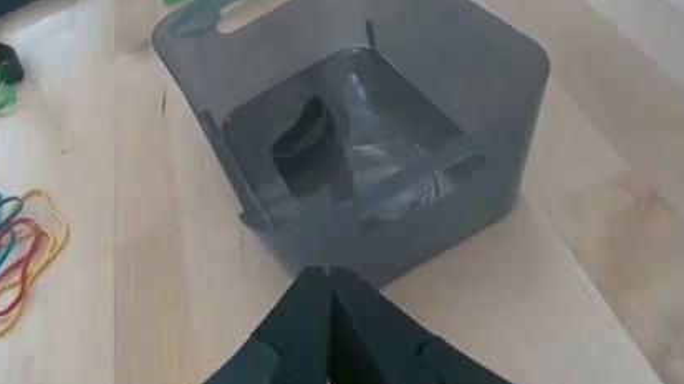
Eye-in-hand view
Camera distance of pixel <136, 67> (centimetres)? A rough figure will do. 45
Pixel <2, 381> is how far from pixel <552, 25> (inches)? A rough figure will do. 15
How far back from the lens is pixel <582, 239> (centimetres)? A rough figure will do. 26
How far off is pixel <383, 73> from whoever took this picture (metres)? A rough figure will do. 0.36
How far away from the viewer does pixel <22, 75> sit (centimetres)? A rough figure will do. 49
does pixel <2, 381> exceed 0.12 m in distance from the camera yes
